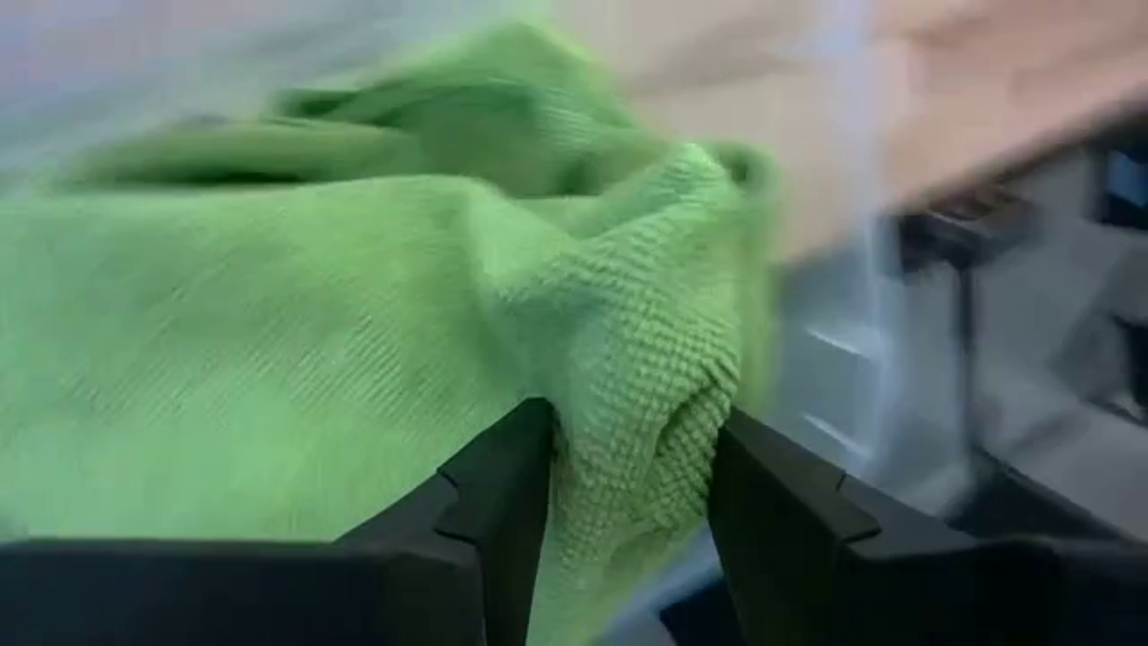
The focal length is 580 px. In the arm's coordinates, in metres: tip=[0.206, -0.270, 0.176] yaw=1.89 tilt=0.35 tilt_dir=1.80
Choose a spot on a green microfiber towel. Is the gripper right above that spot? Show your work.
Green microfiber towel: at (309, 280)
Spot straight below the gripper: (631, 429)
Offset right in the picture ≈ -0.059 m
Offset up in the picture ≈ 0.014 m
Picture right, in the arm's axes = (cos(yaw), sin(yaw)) = (cos(1.89), sin(1.89)) = (-0.314, 0.949)
Picture up, in the arm's axes = (-sin(yaw), cos(yaw)) = (-0.949, -0.314)
Move = offset right × picture right + offset up × picture up = -0.059 × (-0.314, 0.949) + 0.014 × (-0.949, -0.314) = (0.005, -0.060) m
New position = tip + move = (0.206, -0.270) + (0.005, -0.060) = (0.211, -0.330) m
Distance to move = √(0.005² + (-0.060)²) = 0.060 m
Lined up (within 0.02 m)? 0.060 ≥ 0.02, so no
